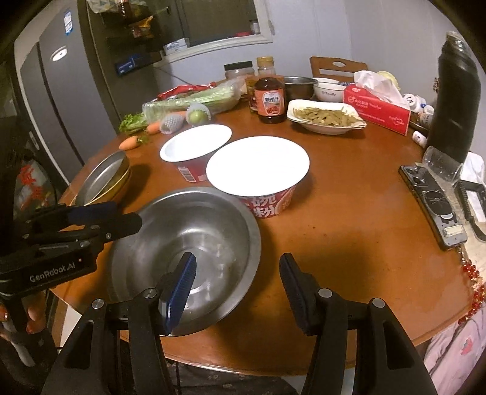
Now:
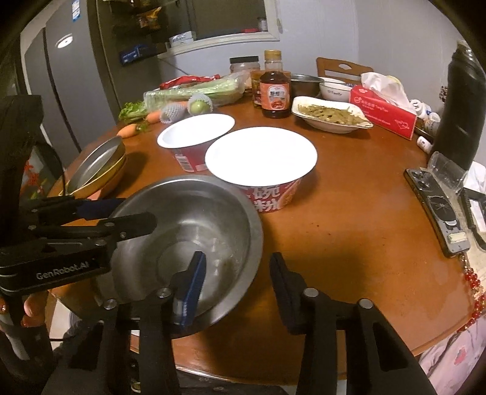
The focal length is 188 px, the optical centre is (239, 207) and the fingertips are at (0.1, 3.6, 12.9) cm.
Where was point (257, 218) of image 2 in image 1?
[255, 224]
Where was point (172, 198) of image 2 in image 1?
[177, 209]
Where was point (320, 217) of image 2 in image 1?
[317, 220]
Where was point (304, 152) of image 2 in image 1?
[298, 159]
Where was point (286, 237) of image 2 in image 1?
[285, 240]
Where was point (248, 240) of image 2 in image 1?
[248, 245]
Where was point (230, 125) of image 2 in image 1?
[228, 135]
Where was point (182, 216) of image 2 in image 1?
[187, 225]
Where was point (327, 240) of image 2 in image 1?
[323, 241]
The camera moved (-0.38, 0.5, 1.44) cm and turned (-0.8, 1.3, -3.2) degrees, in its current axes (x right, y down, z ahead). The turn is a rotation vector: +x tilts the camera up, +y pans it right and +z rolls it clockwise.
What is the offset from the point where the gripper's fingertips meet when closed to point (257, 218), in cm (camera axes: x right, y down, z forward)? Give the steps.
Match in image 1: (255, 224)
Lens distortion: small
With the camera's turn undone = (255, 224) rotated by (0.8, -1.3, 3.2) degrees = (250, 222)
Shift in x = 250 - 257 = -7 px, too small to triangulate
Depth by eye ~ 13.5 cm
Right of the camera = (x - centre x) * depth / focal length = (257 - 239) * 13.5 / 188 = 1.3 cm
Down from the camera = (y - centre y) * depth / focal length = (218 - 207) * 13.5 / 188 = 0.8 cm
From the fingertips = (right, down, depth) - fingertips = (1.3, 0.8, 13.5) - (0.1, 3.6, 12.9) = (1.2, -2.8, 0.6) cm
Between the fingers? no
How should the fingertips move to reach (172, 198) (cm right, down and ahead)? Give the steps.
Match in image 1: (177, 209)
Lens distortion: small
With the camera's turn undone = (177, 209) rotated by (0.8, -1.3, 3.2) degrees = (172, 203)
Shift in y = 203 - 198 = 5 px, too small to triangulate
Depth by eye ~ 17.9 cm
Right of the camera ~ -6.7 cm
Down from the camera ~ -0.9 cm
From the fingertips = (right, down, depth) - fingertips = (-6.7, -0.9, 17.9) - (0.1, 3.6, 12.9) = (-6.8, -4.5, 5.0) cm
Between the fingers? no
